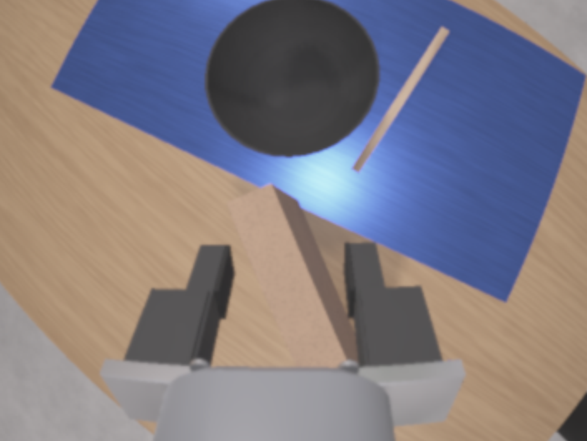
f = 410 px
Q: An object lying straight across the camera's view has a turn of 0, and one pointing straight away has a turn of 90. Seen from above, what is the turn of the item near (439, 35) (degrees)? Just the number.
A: 57
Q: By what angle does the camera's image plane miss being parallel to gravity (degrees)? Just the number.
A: 84
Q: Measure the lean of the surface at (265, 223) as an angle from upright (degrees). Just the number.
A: 90
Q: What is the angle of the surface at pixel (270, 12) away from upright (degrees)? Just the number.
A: 18
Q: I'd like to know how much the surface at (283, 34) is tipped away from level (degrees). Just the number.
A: 48
